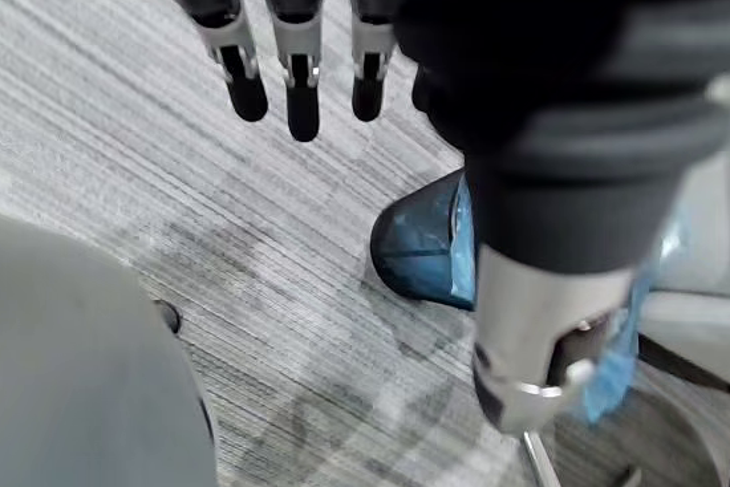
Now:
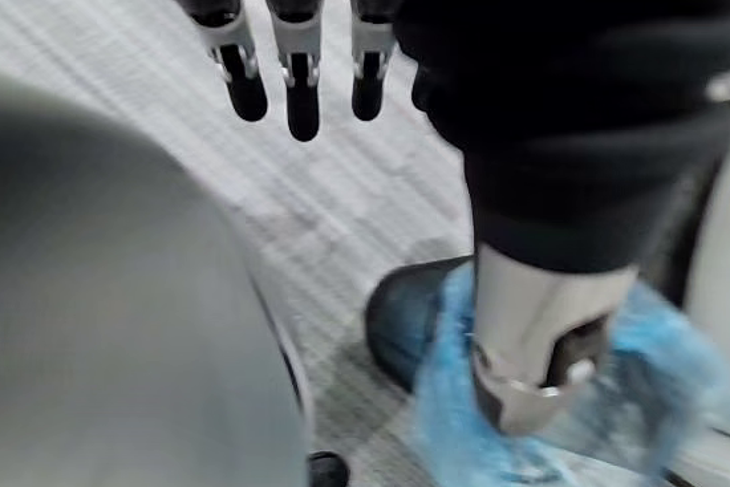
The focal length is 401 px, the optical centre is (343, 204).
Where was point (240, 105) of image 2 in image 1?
on the gripper
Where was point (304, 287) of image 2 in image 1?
[315, 225]
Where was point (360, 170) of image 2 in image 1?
[350, 115]
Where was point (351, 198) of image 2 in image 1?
[345, 141]
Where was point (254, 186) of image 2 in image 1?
[256, 137]
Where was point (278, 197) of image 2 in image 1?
[279, 145]
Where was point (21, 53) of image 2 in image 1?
[10, 24]
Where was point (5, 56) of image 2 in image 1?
out of view
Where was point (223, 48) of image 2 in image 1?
on the gripper
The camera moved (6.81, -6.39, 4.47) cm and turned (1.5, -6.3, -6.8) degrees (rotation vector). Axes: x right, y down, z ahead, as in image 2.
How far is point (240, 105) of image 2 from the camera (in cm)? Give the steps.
Match in image 1: it moves with the camera, so can't triangulate
Estimated depth: about 16.7 cm
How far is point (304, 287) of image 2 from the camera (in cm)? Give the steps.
Match in image 1: (315, 225)
Lens distortion: small
Corrected for the turn = (315, 225) rotated by (-1.5, 6.3, 6.8) degrees = (356, 235)
Parallax in x = 356 - 304 = 52 px
Pixels from centre = 356 - 343 = 13 px
Depth = (focal length * move right - pixels from centre * move ahead) / parallax = (401 * 6.81 - 13 * 4.47) / 52 = (2730.81 - 58.11) / 52 = 2672.7 / 52 = 51.4 cm
